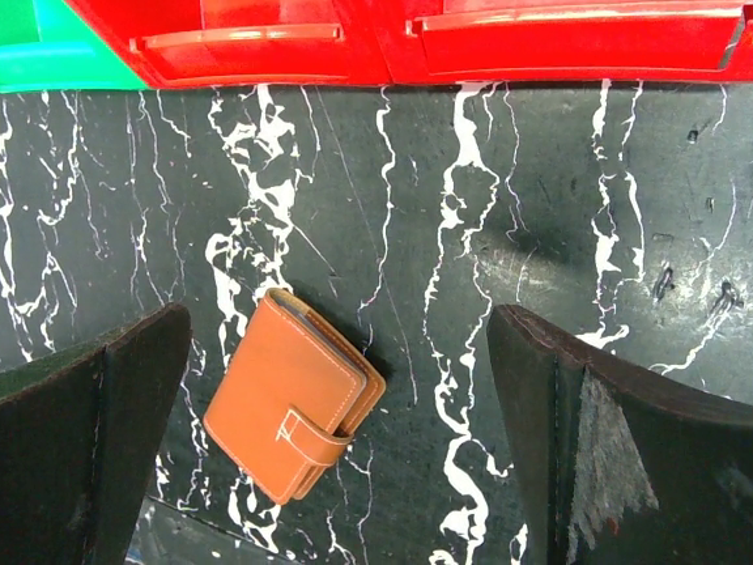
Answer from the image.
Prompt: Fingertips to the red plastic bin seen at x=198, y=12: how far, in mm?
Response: Estimated at 178mm.

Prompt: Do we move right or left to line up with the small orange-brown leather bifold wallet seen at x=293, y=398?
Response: The answer is left.

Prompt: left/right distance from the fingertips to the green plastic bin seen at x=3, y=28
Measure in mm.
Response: 185mm to the left to line up with the green plastic bin seen at x=3, y=28.

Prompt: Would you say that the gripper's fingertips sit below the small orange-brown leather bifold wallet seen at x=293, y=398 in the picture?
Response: No.

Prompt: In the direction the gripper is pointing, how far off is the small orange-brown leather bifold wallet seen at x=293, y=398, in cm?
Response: 3.1cm forward.

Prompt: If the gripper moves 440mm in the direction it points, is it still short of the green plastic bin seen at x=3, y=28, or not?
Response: No.

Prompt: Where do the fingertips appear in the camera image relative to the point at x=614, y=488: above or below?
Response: The fingertips appear above the point at x=614, y=488 in the camera image.

